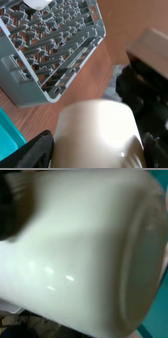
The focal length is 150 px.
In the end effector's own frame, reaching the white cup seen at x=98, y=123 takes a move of 0.1 cm to the right, 1.4 cm up and 0.3 cm back.
